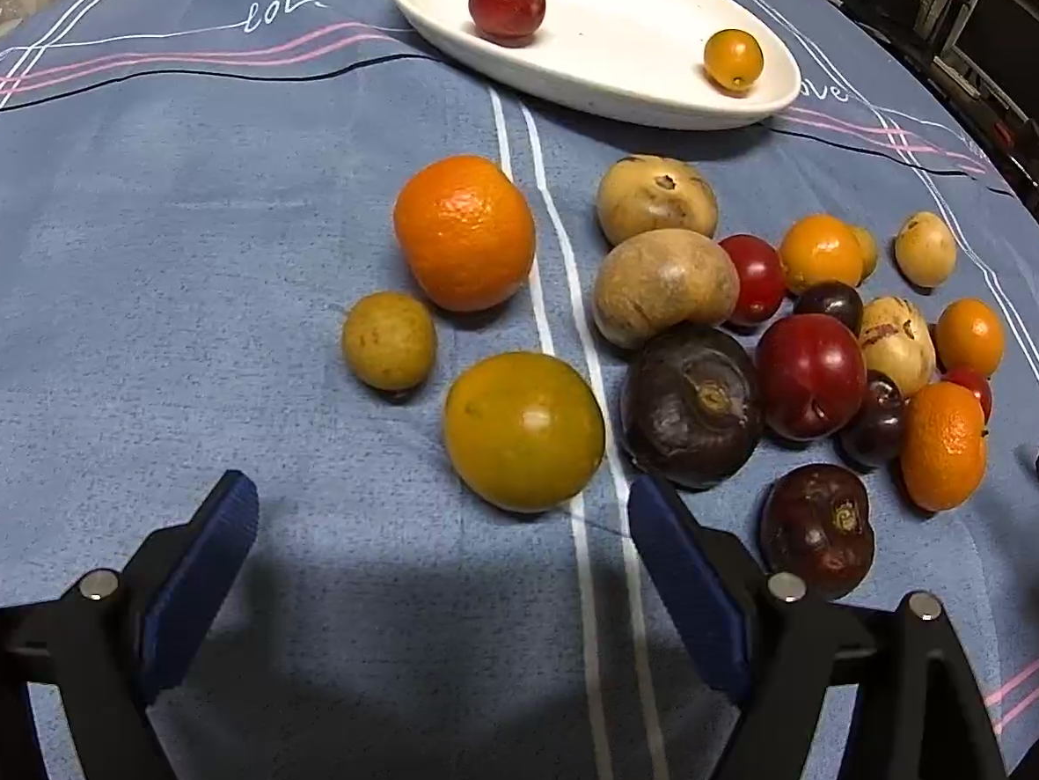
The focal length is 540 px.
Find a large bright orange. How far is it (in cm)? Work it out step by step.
Position in the image: (464, 231)
Edges: (433, 163), (499, 305)
Size in the image = √((499 - 433)² + (305 - 163)²) = 157 px
Real size ≈ 4.5 cm
Depth = focal length · real size / size in the image = 540 · 4.5 / 157 = 15.5 cm
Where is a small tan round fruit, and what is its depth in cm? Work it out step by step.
Position in the image: (389, 341)
Edges: (383, 393), (394, 291)
Size in the image = √((394 - 383)² + (393 - 291)²) = 103 px
Real size ≈ 2.7 cm
Depth = focal length · real size / size in the image = 540 · 2.7 / 103 = 14.2 cm
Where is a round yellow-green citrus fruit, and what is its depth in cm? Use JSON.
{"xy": [523, 431], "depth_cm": 11.2}
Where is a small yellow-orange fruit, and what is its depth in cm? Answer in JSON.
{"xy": [734, 59], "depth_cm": 24.3}
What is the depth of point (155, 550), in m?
0.08
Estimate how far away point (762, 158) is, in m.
0.23
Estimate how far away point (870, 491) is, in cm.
13.6
